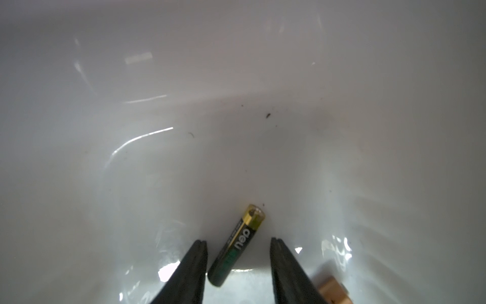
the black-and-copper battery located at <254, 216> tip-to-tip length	4.6cm.
